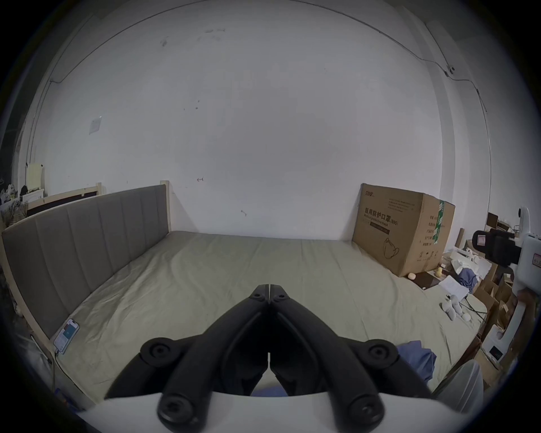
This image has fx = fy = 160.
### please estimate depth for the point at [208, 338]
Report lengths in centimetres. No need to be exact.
5 cm

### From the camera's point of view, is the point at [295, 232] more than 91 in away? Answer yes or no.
no

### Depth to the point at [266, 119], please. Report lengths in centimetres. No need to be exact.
100 cm

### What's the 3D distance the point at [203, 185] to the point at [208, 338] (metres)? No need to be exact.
1.16 m

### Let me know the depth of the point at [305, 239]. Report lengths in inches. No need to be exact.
47 in

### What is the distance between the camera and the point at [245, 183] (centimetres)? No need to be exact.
111 cm

